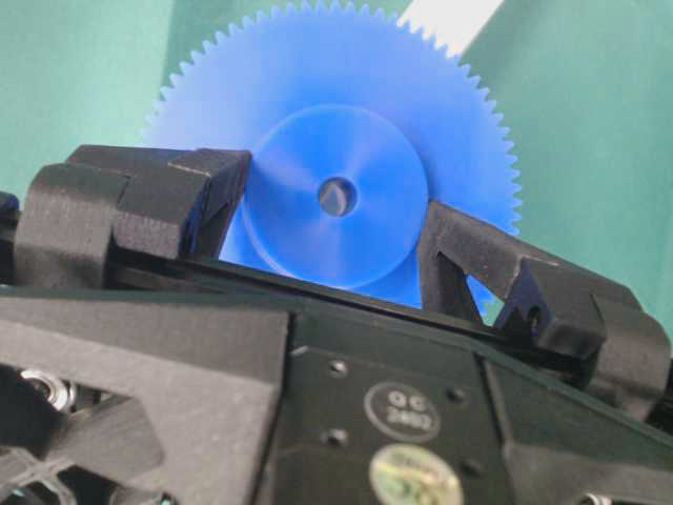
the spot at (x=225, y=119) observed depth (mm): 180
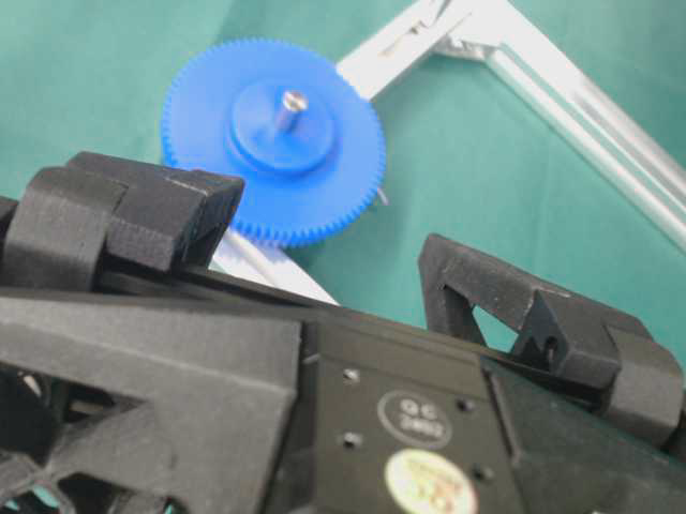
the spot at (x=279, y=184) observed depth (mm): 347
